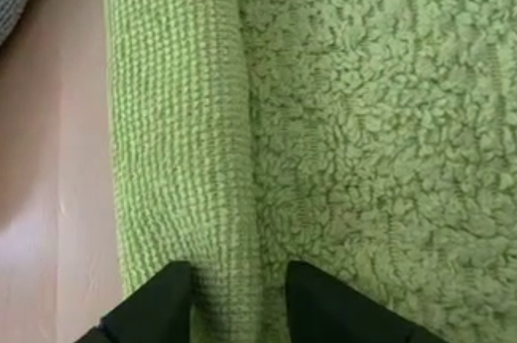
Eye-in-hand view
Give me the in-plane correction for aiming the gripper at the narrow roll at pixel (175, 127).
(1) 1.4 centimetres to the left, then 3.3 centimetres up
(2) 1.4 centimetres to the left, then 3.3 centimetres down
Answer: (1) 1.4 centimetres to the left, then 3.3 centimetres up
